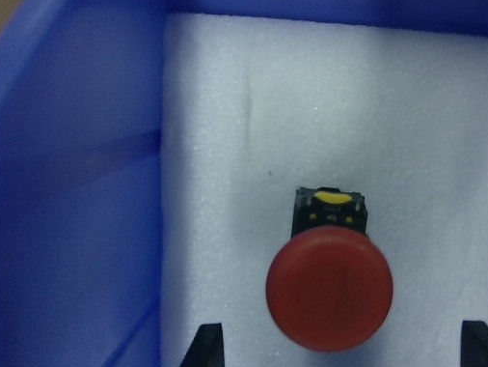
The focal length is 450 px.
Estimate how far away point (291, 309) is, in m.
0.132
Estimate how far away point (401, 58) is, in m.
0.198
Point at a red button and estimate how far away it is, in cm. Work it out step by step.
Location: (328, 287)
Edges: (266, 288), (392, 288)
Size in the image = 392 - 266 = 126 px
Actual size ≈ 3.7 cm
Distance from the camera = focal length * actual size / size in the image = 450 * 3.7 / 126 = 13.2 cm
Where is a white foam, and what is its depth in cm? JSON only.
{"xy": [420, 122], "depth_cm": 20.1}
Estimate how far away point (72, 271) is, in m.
0.139
